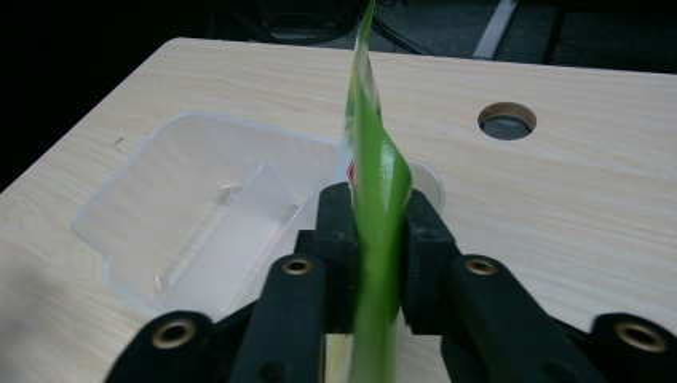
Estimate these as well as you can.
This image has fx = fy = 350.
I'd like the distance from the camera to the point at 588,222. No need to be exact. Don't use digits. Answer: Twenty-five centimetres
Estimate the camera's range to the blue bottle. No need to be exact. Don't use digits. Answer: Blue bottle not visible
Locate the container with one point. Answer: 192,208
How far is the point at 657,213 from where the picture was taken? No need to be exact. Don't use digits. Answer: Twenty-four centimetres
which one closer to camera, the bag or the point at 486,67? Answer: The bag
